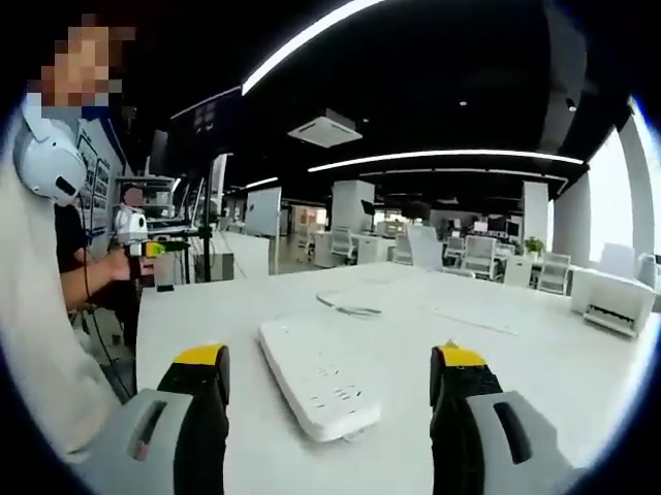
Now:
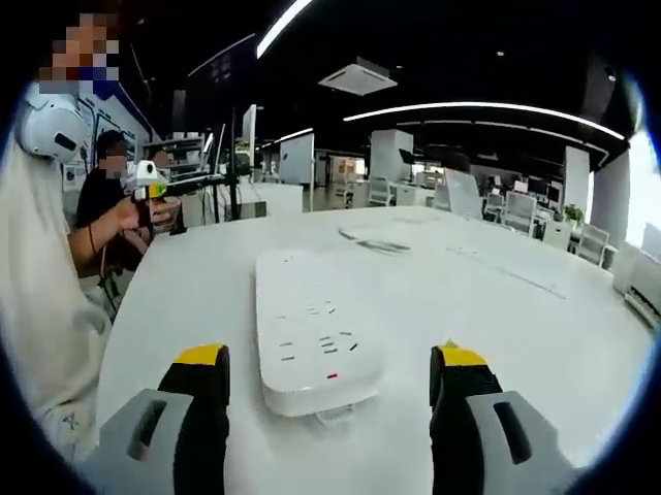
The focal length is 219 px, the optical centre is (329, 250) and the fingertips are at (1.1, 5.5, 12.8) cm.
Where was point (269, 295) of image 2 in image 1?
[287, 363]
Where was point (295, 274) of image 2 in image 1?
[299, 343]
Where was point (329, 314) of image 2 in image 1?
[336, 374]
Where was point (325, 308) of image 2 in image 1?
[332, 370]
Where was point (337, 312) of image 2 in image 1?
[341, 372]
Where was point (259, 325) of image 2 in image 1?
[290, 386]
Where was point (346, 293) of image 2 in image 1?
[343, 355]
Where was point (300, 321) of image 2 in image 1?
[317, 380]
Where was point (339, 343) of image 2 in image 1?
[349, 392]
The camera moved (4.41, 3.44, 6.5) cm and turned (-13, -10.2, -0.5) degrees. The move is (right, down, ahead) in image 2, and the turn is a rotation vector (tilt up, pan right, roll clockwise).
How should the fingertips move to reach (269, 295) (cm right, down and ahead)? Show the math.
In image 1: (287, 363)
Lens distortion: noticeable, but triangulation still works here
With the camera's turn undone = (287, 363) rotated by (13, 10.2, 0.5) degrees = (328, 304)
Shift in x = 328 − 269 = 59 px
Pixels from centre = 328 − 329 = -1 px
Depth = (focal length × move right − pixels from centre × move ahead) / shift = (219 × 4.41 − (-1) × 6.5) / 59 = (965.79 − (-6.5)) / 59 = 972.29 / 59 = 16.5 cm
Right of the camera ≈ -4.8 cm
Down from the camera ≈ 3.5 cm
From the fingertips = (right, down, depth) − fingertips = (-4.8, 3.5, 16.5) − (1.1, 5.5, 12.8) = (-5.9, -2.0, 3.7) cm
Between the fingers? no
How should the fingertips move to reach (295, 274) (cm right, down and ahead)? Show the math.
In image 1: (299, 343)
Lens distortion: small
With the camera's turn undone = (299, 343) rotated by (13, 10.2, 0.5) degrees = (338, 288)
Shift in x = 338 − 295 = 43 px
Pixels from centre = 338 − 329 = 9 px
Depth = (focal length × move right − pixels from centre × move ahead) / shift = (219 × 4.41 − 9 × 6.5) / 43 = (965.79 − 58.5) / 43 = 907.29 / 43 = 21.1 cm
Right of the camera = (x − centre x) × depth / focal length = (295 − 329) × 21.1 / 219 = -3.3 cm
Down from the camera = (y − centre y) × depth / focal length = (274 − 250) × 21.1 / 219 = 2.3 cm
From the fingertips = (right, down, depth) − fingertips = (-3.3, 2.3, 21.1) − (1.1, 5.5, 12.8) = (-4.4, -3.2, 8.3) cm
Between the fingers? no
